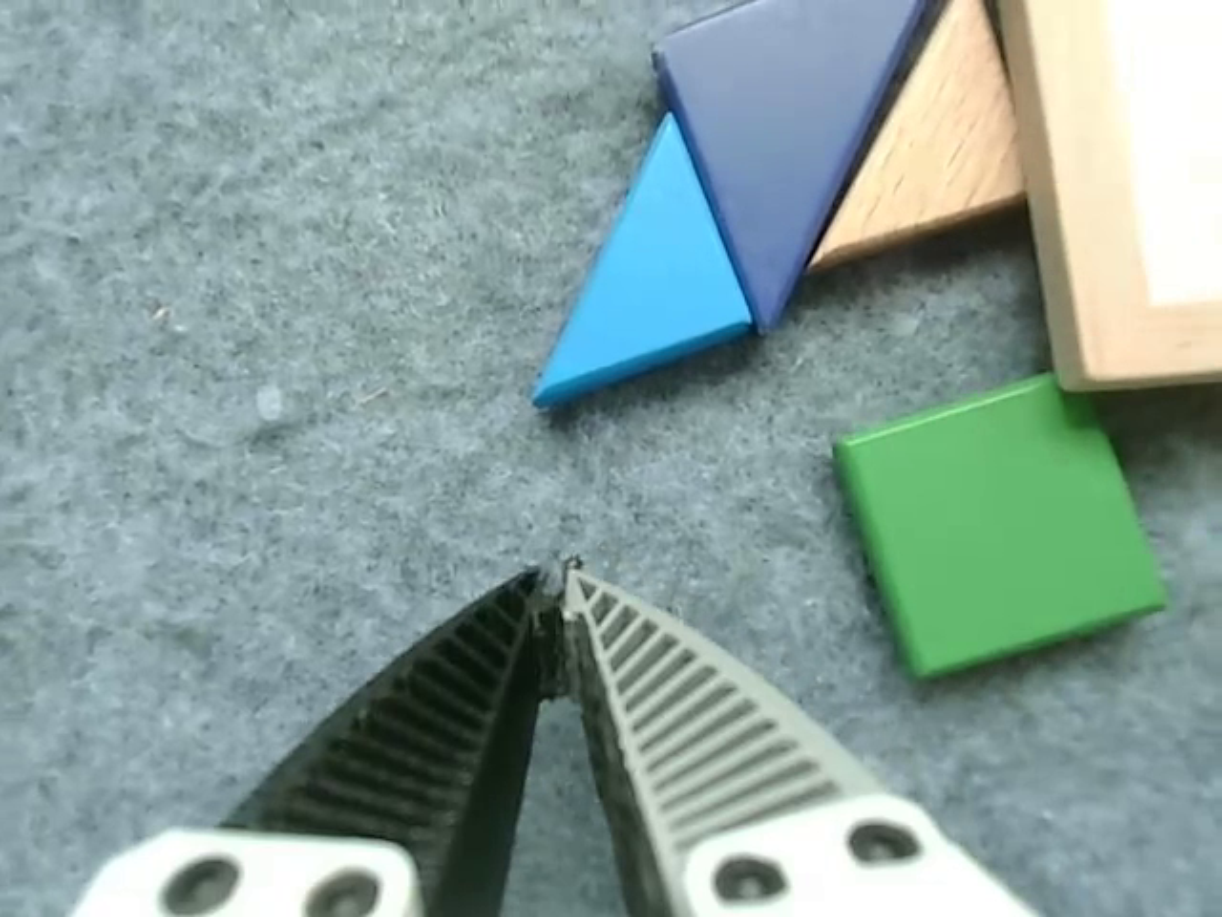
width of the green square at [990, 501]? Roughly 3.5 centimetres.
